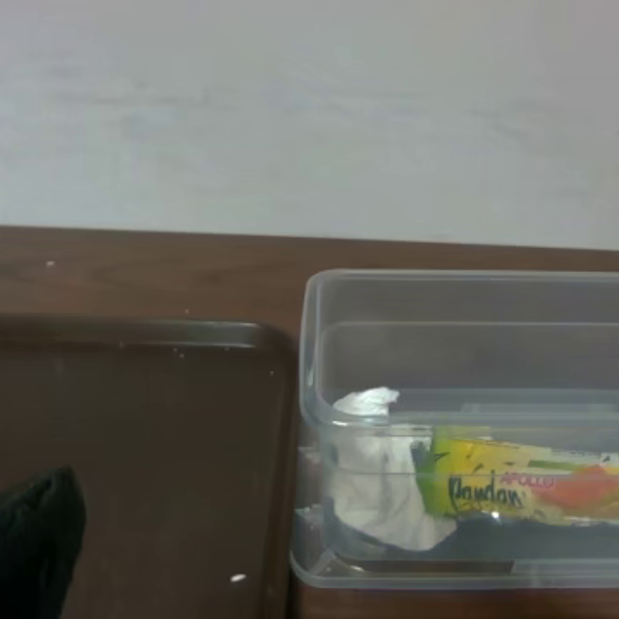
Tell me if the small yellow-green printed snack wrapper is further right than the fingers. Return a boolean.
true
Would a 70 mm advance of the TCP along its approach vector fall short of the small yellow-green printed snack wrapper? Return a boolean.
true
